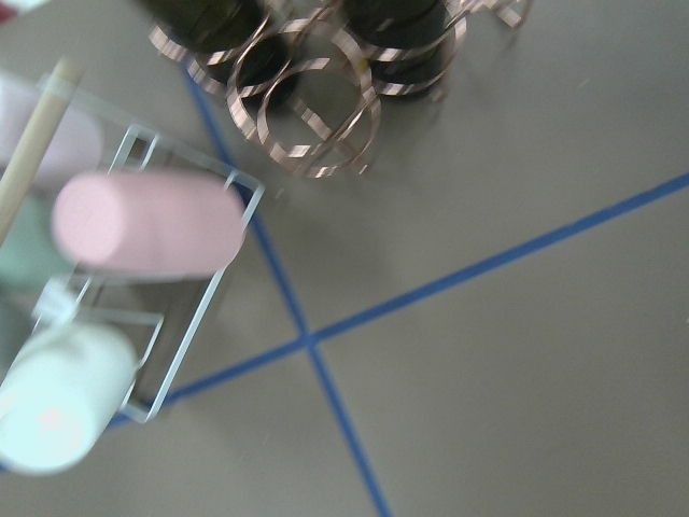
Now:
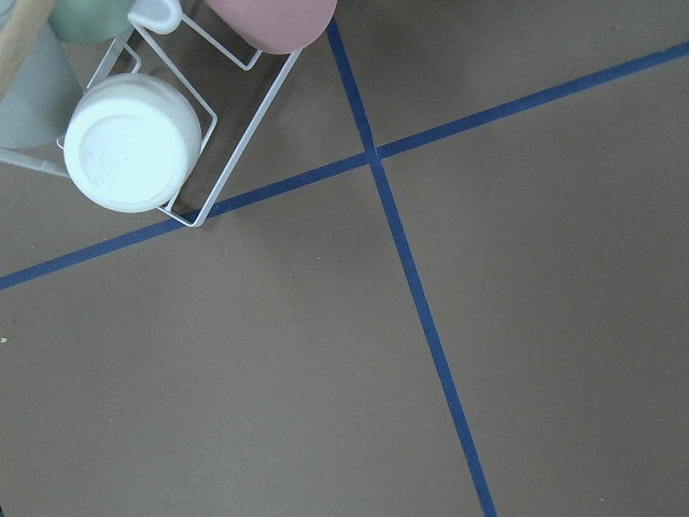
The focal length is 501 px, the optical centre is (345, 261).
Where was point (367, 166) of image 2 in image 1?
[304, 350]
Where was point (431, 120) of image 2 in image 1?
[358, 304]
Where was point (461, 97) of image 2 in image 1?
[384, 281]
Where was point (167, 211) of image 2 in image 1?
[124, 406]
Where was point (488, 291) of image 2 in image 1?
[429, 466]
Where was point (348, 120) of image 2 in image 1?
[282, 309]
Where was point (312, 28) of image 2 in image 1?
[227, 252]
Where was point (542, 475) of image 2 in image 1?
out of view
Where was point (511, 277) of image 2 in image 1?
[450, 451]
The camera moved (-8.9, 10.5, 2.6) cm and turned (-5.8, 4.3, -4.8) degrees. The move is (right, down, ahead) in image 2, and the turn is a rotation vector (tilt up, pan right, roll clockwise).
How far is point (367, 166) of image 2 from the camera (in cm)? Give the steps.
Match in image 1: (304, 350)
Lens distortion: small
With the camera's turn undone = (304, 350) rotated by (5.8, -4.3, 4.8) degrees = (261, 294)
Parallax in y = 294 − 166 = 128 px
Pixels from centre = 294 − 261 = 33 px
Depth = (focal length × move down − pixels from centre × move ahead) / parallax = (501 × 10.5 − 33 × 2.6) / 128 = (5260.5 − 85.8) / 128 = 5174.7 / 128 = 40.4 cm
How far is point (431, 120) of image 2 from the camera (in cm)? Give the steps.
Match in image 1: (358, 304)
Lens distortion: small
With the camera's turn undone = (358, 304) rotated by (5.8, -4.3, 4.8) degrees = (319, 253)
Parallax in y = 253 − 120 = 133 px
Pixels from centre = 253 − 261 = -8 px
Depth = (focal length × move down − pixels from centre × move ahead) / parallax = (501 × 10.5 − (-8) × 2.6) / 133 = (5260.5 − (-20.8)) / 133 = 5281.3 / 133 = 39.7 cm
